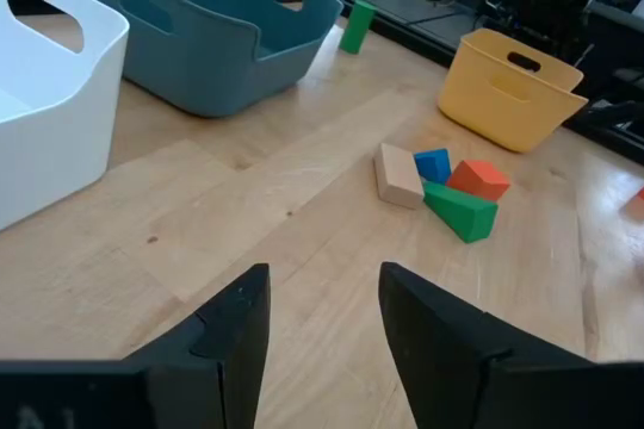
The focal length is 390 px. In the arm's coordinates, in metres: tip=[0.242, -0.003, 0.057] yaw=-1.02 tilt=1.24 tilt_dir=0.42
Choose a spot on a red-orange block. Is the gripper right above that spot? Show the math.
Red-orange block: at (477, 179)
Where the gripper would land: (255, 389)
Gap right in the image ≈ 0.154 m
Gap up in the image ≈ 0.169 m
Image right, in the arm's axes = (cos(yaw), sin(yaw)) = (cos(-1.02), sin(-1.02)) = (0.523, -0.852)
Image up, in the arm's axes = (-sin(yaw), cos(yaw)) = (0.852, 0.523)
Move = gap right * image right + gap up * image up = 0.154 * (0.523, -0.852) + 0.169 * (0.852, 0.523) = (0.225, -0.043) m
Target = tip + move = (0.242, -0.003) + (0.225, -0.043) = (0.467, -0.046) m
Length of the move = sqrt(0.225^2 + (-0.043)^2) = 0.229 m
Lined up (within 0.02 m)? 0.229 >= 0.02, so no
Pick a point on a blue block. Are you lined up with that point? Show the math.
Blue block: at (432, 161)
Where the gripper would land: (255, 389)
Gap right in the image ≈ 0.133 m
Gap up in the image ≈ 0.201 m
Image right, in the arm's axes = (cos(yaw), sin(yaw)) = (cos(-1.02), sin(-1.02)) = (0.523, -0.852)
Image up, in the arm's axes = (-sin(yaw), cos(yaw)) = (0.852, 0.523)
Move = gap right * image right + gap up * image up = 0.133 * (0.523, -0.852) + 0.201 * (0.852, 0.523) = (0.241, -0.008) m
Target = tip + move = (0.242, -0.003) + (0.241, -0.008) = (0.483, -0.011) m
Length of the move = sqrt(0.241^2 + (-0.008)^2) = 0.241 m
Lined up (within 0.02 m)? 0.241 >= 0.02, so no
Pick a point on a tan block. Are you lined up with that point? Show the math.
Tan block: at (400, 186)
Where the gripper would land: (255, 389)
Gap right in the image ≈ 0.092 m
Gap up in the image ≈ 0.151 m
Image right, in the arm's axes = (cos(yaw), sin(yaw)) = (cos(-1.02), sin(-1.02)) = (0.523, -0.852)
Image up, in the arm's axes = (-sin(yaw), cos(yaw)) = (0.852, 0.523)
Move = gap right * image right + gap up * image up = 0.092 * (0.523, -0.852) + 0.151 * (0.852, 0.523) = (0.177, 0.001) m
Target = tip + move = (0.242, -0.003) + (0.177, 0.001) = (0.419, -0.002) m
Length of the move = sqrt(0.177^2 + 0.001^2) = 0.177 m
Lined up (within 0.02 m)? 0.177 >= 0.02, so no
